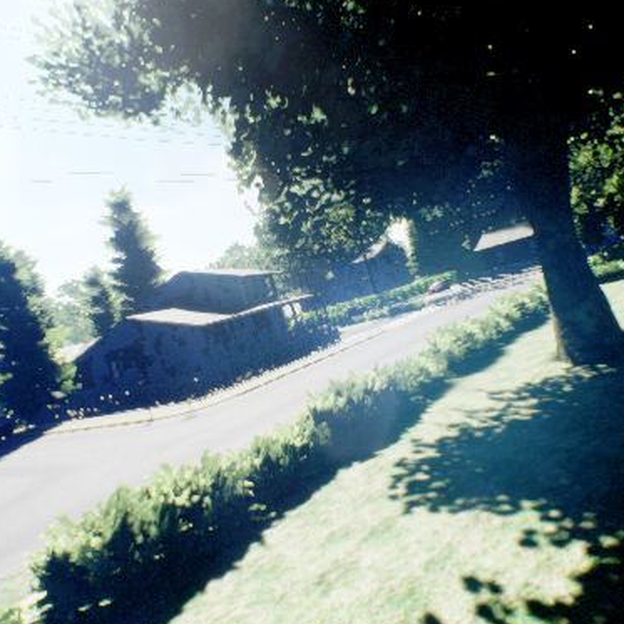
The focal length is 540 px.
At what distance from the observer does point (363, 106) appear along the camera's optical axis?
1139 cm

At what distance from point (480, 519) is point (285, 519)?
3769 mm

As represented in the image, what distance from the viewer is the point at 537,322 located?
26.0 metres

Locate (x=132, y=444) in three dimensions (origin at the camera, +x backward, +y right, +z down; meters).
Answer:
(-23.14, -7.80, 5.69)

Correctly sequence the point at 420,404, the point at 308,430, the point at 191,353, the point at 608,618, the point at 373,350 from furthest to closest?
the point at 191,353, the point at 373,350, the point at 420,404, the point at 308,430, the point at 608,618

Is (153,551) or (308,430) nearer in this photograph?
(153,551)

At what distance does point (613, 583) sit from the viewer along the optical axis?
6.19 metres

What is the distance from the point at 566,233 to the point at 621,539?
1098cm

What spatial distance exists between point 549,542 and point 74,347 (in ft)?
218

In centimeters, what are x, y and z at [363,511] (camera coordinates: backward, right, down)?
(-984, 90, 355)

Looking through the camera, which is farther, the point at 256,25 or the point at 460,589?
the point at 256,25

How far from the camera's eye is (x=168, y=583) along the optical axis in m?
9.06

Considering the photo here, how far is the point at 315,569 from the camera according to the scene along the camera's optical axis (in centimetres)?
821

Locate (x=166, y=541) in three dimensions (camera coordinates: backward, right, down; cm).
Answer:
(-909, -247, 383)

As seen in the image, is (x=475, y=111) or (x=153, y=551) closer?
(x=153, y=551)

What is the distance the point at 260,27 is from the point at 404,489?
864cm

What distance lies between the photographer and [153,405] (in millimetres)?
34669

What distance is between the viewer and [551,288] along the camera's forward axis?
1649 cm

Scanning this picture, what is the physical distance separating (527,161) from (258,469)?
1182cm

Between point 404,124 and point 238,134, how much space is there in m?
4.17

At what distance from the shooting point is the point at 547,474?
9.33 metres

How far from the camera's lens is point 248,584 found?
829cm

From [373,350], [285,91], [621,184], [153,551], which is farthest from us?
[621,184]
